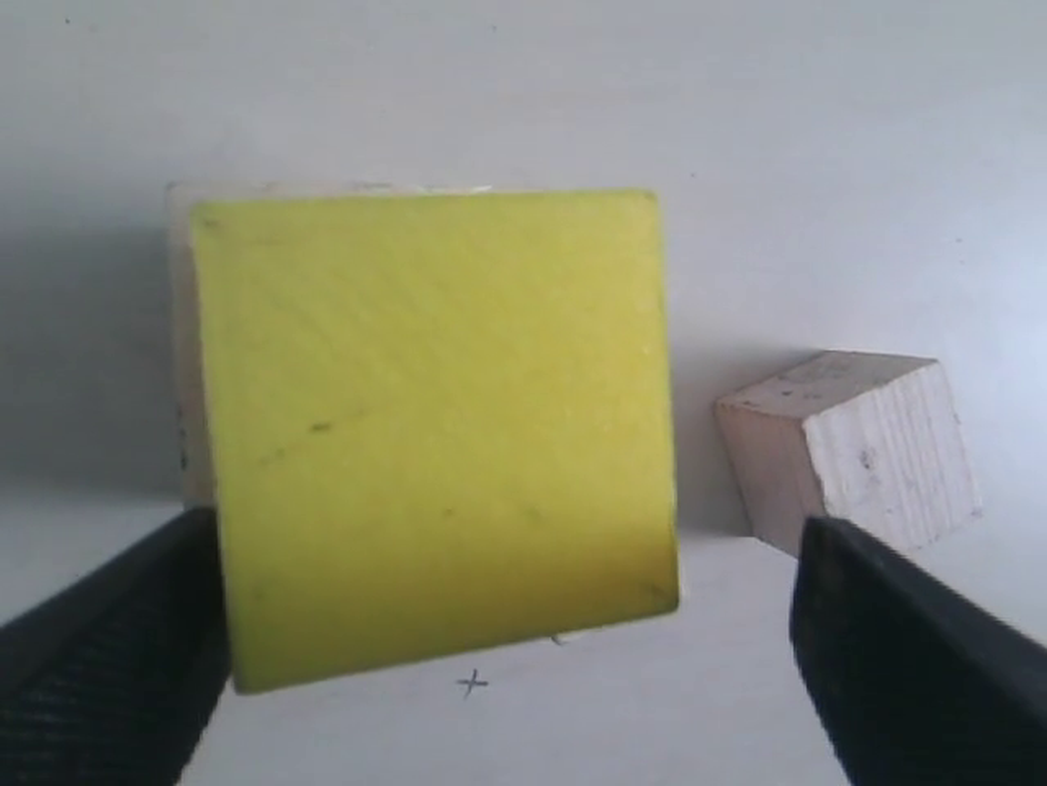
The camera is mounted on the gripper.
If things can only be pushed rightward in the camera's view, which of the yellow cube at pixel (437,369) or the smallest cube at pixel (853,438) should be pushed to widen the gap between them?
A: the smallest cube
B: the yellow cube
A
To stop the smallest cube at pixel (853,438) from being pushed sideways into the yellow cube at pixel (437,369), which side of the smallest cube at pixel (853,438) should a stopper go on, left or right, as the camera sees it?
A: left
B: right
A
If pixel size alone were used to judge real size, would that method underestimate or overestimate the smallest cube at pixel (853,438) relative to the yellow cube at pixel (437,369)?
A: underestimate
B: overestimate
A
